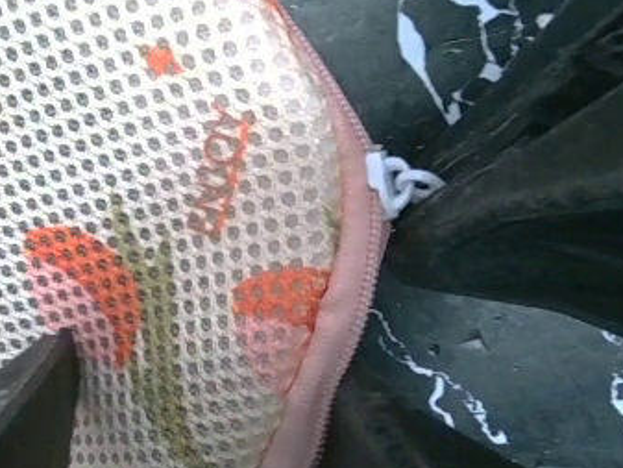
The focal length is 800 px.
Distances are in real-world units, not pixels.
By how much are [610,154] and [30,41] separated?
0.087 m

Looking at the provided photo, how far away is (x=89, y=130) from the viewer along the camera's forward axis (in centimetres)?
12.6

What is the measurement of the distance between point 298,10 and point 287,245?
0.065 metres

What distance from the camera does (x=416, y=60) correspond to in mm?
170

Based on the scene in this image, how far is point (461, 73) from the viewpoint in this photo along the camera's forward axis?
0.560ft

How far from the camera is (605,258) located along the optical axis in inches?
4.16

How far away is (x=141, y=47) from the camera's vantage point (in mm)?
121

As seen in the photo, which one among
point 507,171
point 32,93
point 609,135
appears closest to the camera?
point 609,135

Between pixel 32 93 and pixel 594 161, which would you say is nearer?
pixel 594 161

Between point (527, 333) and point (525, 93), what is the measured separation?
0.276 feet

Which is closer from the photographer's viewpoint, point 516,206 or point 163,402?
point 516,206

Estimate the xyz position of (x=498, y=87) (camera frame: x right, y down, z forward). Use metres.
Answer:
(0.026, -0.020, 0.117)

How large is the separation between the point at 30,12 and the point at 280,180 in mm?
47

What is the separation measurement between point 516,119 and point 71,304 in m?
0.078

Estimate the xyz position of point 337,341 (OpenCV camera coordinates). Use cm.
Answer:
(0.4, 1.7, 12.6)

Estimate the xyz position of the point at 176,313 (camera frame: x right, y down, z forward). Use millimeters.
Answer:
(-23, 13, 131)

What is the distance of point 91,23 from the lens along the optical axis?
121 mm

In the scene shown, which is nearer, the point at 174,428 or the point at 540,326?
the point at 174,428

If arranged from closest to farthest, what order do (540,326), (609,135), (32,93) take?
1. (609,135)
2. (32,93)
3. (540,326)

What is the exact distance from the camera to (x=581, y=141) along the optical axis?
0.090 m

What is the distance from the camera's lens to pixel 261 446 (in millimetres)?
132

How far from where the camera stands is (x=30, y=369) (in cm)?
12.2
